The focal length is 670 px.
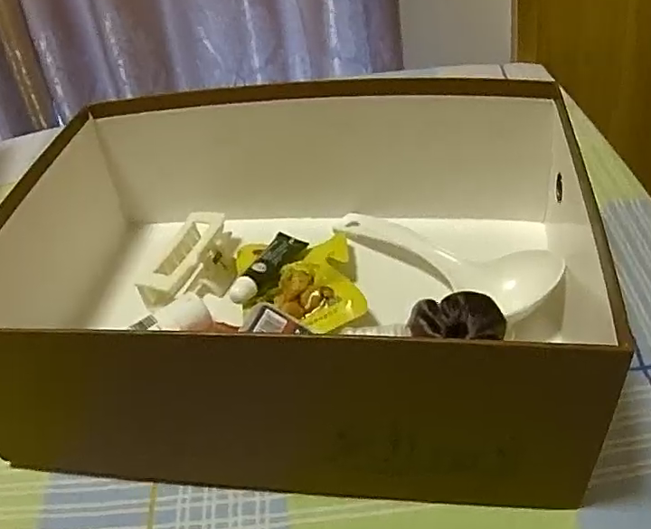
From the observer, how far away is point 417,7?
1.281m

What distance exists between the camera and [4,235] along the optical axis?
1.273ft

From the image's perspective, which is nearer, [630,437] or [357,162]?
[630,437]

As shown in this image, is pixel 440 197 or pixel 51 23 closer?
pixel 440 197

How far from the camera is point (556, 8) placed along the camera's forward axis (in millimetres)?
706

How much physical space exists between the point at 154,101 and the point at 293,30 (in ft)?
3.832

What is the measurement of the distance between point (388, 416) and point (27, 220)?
27.2 centimetres

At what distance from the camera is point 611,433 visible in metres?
0.346

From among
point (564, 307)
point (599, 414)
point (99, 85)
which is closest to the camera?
point (599, 414)

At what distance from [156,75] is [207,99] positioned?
1227 mm

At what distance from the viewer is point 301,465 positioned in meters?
0.320

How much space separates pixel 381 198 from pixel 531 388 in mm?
268

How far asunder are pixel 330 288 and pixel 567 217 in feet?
0.512

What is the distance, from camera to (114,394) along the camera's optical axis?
0.305m

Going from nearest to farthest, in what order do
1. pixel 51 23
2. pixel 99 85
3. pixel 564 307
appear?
pixel 564 307, pixel 51 23, pixel 99 85

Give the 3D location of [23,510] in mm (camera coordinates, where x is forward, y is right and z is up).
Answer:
(347, -178, -137)

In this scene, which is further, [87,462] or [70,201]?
[70,201]

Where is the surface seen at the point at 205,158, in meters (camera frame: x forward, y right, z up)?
(0.503, -0.089, 0.082)

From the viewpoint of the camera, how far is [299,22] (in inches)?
60.83

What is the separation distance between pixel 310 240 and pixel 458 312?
0.530ft

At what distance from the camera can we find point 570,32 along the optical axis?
722 millimetres

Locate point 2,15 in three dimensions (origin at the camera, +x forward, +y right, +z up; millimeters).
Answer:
(1375, -726, 612)

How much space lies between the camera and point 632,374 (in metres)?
0.378
